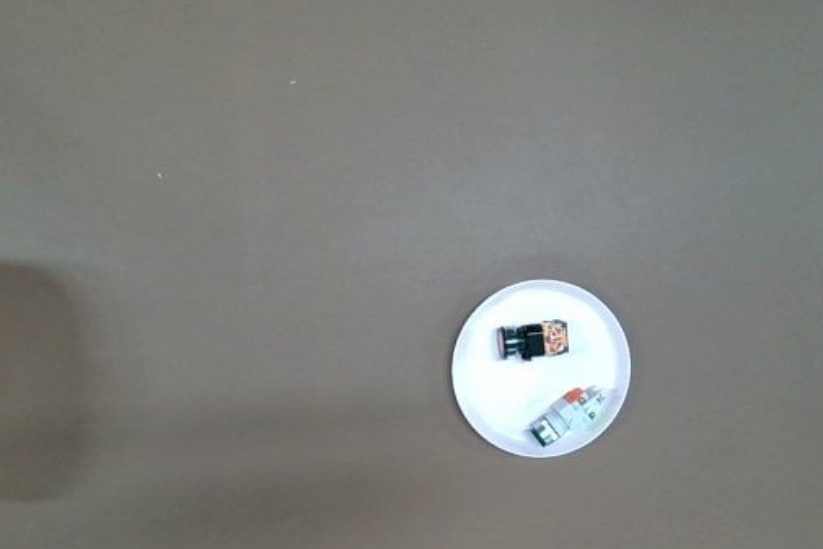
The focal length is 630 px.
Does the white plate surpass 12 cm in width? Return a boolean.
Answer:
True
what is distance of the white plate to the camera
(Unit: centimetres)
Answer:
It's 66.5 cm away.
